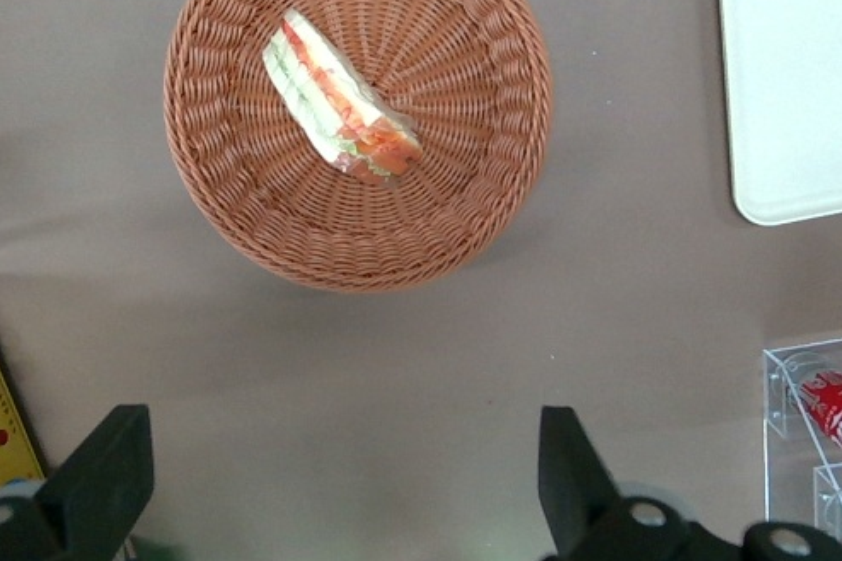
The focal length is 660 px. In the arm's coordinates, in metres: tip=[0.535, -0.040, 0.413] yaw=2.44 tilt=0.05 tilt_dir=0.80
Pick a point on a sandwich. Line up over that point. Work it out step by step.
Sandwich: pixel (341, 108)
Spot straight below the gripper: (384, 162)
Gap right in the image ~ -0.025 m
Gap up in the image ~ 0.055 m
Image right, in the arm's axes = (cos(yaw), sin(yaw)) = (cos(2.44), sin(2.44)) = (-0.764, 0.645)
Image up, in the arm's axes = (-sin(yaw), cos(yaw)) = (-0.645, -0.764)
Move = gap right * image right + gap up * image up = -0.025 * (-0.764, 0.645) + 0.055 * (-0.645, -0.764) = (-0.016, -0.058) m
Target = tip + move = (0.535, -0.040) + (-0.016, -0.058) = (0.519, -0.098) m
Length of the move = sqrt((-0.016)**2 + (-0.058)**2) = 0.060 m
Lined up to begin with (within 0.02 m)? 0.060 >= 0.02, so no
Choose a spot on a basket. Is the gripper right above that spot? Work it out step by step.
Basket: pixel (217, 171)
Spot straight below the gripper: (384, 162)
Gap right in the image ~ -0.134 m
Gap up in the image ~ -0.001 m
Image right, in the arm's axes = (cos(yaw), sin(yaw)) = (cos(2.44), sin(2.44)) = (-0.764, 0.645)
Image up, in the arm's axes = (-sin(yaw), cos(yaw)) = (-0.645, -0.764)
Move = gap right * image right + gap up * image up = -0.134 * (-0.764, 0.645) + (-0.001) * (-0.645, -0.764) = (0.103, -0.086) m
Target = tip + move = (0.535, -0.040) + (0.103, -0.086) = (0.638, -0.126) m
Length of the move = sqrt(0.103**2 + (-0.086)**2) = 0.134 m
Lined up (within 0.02 m)? 0.134 >= 0.02, so no
